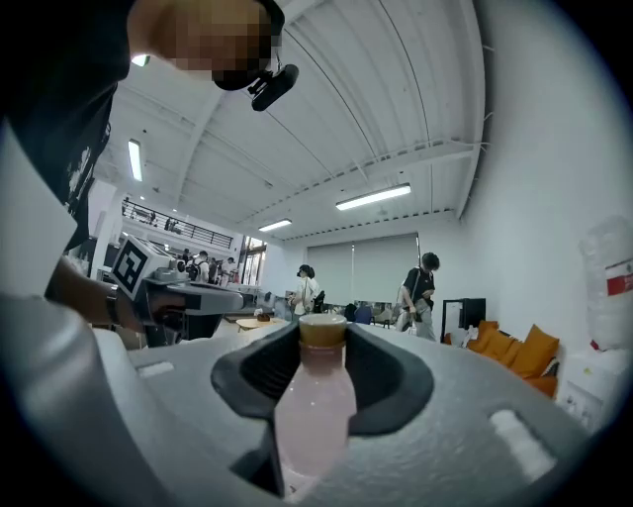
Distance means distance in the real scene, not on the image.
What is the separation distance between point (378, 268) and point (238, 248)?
5.99m

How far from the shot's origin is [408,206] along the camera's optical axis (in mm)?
3063

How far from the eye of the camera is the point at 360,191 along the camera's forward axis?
110.06 inches

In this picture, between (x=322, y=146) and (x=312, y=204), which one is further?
(x=312, y=204)

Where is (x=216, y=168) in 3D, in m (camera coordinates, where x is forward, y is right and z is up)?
(2.293, -1.938, 1.514)

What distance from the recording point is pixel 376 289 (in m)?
3.90

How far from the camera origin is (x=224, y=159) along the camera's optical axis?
2.10 meters

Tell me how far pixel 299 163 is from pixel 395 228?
2.93 metres

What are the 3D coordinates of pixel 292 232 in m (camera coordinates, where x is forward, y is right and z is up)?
(5.405, -0.975, 0.620)

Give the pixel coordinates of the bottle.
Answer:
(315, 401)

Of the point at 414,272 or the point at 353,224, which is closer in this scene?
the point at 414,272

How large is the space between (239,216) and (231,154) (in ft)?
8.77

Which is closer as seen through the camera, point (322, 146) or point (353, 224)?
point (322, 146)

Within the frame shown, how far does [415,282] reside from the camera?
76.77 inches

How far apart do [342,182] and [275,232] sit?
3.74m

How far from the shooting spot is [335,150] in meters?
1.91

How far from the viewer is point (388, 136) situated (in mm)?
1551

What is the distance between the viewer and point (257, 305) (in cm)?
583.1
